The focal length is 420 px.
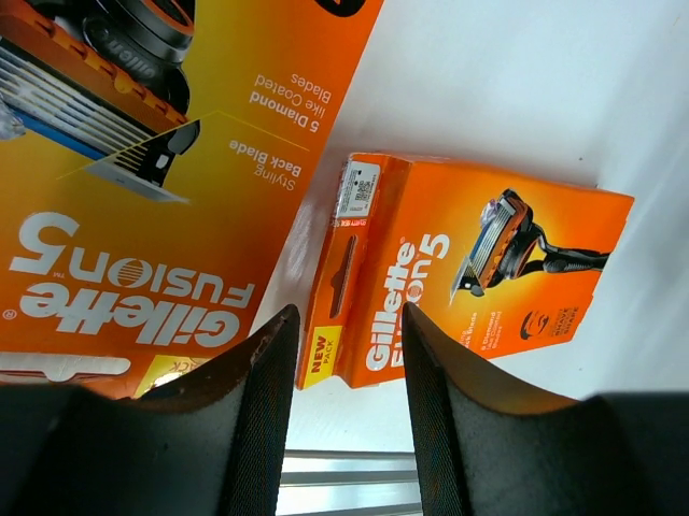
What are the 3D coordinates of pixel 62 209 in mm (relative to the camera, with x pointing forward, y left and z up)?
(102, 70, 12)

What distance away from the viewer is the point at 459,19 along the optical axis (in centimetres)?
16.4

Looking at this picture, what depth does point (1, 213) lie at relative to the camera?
3.78 inches

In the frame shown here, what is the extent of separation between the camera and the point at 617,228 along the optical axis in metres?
0.245

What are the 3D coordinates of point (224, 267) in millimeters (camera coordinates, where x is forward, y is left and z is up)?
(129, 39, -2)

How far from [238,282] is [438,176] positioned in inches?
3.26

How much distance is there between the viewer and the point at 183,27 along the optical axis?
0.325ft

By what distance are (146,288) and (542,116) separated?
0.195 m

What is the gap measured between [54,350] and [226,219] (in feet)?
0.194

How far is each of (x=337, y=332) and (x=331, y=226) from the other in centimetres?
4.9

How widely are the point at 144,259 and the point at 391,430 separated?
0.188 m

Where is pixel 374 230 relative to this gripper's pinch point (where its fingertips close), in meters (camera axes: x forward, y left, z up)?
(0.009, -0.010, 0.030)

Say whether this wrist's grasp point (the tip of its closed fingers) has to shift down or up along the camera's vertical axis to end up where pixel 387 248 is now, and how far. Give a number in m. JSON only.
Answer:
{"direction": "up", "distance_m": 0.023}

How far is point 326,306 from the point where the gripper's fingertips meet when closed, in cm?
1.4

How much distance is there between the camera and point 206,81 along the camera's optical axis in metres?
0.106

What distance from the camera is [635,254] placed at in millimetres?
325

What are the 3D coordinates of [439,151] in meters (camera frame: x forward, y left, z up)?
(0.185, -0.039, 0.048)

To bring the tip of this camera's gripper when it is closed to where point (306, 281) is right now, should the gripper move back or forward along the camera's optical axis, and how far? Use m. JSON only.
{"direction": "forward", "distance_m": 0.026}

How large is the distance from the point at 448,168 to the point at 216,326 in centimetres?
10.1

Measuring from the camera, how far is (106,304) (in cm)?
11.6

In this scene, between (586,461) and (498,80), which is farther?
(498,80)

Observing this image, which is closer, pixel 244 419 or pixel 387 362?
pixel 244 419

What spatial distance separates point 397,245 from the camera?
16.3 centimetres

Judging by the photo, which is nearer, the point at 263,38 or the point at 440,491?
the point at 440,491

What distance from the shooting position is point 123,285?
0.382 ft

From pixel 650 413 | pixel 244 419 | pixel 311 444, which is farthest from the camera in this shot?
pixel 311 444

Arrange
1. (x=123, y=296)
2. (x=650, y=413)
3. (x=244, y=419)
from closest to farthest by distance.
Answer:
(x=650, y=413), (x=244, y=419), (x=123, y=296)
